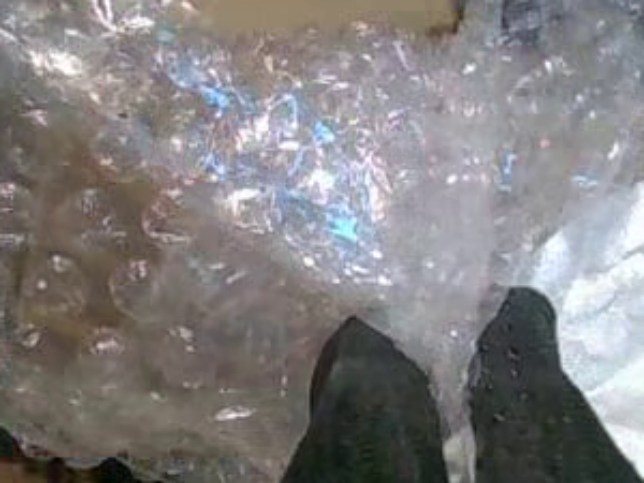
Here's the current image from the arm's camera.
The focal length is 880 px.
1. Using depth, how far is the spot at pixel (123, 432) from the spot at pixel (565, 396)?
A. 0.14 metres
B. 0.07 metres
B. 0.07 metres
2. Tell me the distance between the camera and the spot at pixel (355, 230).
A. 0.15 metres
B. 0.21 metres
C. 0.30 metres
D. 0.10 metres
D. 0.10 metres
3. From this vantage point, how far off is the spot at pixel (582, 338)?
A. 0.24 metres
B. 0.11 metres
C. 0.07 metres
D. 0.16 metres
B. 0.11 metres
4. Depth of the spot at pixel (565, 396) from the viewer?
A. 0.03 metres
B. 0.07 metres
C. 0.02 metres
B. 0.07 metres
